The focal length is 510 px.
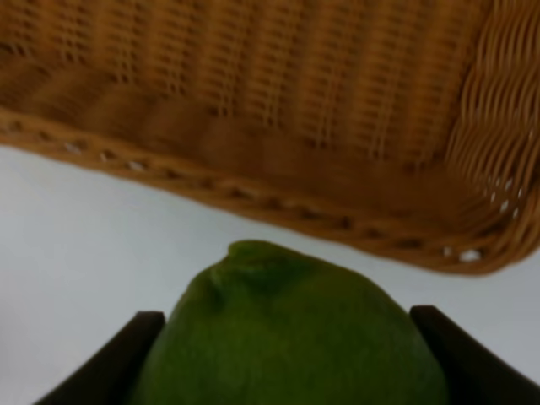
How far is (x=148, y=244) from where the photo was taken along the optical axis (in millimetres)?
269

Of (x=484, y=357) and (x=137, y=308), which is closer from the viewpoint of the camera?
(x=484, y=357)

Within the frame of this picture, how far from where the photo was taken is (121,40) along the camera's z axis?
0.785 feet

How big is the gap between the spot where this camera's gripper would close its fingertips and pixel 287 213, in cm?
8.8

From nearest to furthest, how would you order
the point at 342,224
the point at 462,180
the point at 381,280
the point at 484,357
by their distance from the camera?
the point at 484,357
the point at 342,224
the point at 462,180
the point at 381,280

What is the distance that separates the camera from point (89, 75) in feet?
0.780

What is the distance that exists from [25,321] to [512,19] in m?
0.280

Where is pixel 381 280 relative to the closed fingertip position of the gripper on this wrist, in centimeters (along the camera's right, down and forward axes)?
(5.6, 0.9, 15.1)

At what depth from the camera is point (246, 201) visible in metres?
0.203

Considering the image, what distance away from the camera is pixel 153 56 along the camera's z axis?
24.1 centimetres

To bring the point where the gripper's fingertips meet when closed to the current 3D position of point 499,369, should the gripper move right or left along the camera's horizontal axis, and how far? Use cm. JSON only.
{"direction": "right", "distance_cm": 3.5}

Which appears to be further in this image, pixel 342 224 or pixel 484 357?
pixel 342 224

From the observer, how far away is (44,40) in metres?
0.239

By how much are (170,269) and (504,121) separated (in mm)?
175

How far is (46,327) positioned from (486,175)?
0.758ft

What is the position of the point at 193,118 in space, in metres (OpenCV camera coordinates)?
(-0.035, -0.041, 0.238)

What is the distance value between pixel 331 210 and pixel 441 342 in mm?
98

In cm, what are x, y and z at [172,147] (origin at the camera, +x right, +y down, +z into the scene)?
(-4.1, -2.5, 21.6)

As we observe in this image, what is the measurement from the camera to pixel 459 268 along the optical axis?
0.204 meters

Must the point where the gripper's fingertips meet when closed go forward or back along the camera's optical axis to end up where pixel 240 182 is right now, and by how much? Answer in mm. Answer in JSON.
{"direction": "forward", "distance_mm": 82}

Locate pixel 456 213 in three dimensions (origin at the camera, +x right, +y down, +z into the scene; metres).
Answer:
(0.080, 0.003, 0.218)

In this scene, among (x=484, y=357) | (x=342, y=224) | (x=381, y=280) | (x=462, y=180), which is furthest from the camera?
(x=381, y=280)

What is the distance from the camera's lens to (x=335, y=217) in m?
0.204

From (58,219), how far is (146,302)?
2.48 inches

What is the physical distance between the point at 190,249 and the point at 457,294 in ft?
0.471

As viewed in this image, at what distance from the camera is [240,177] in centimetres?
20.3

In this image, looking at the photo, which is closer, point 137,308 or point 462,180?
point 462,180
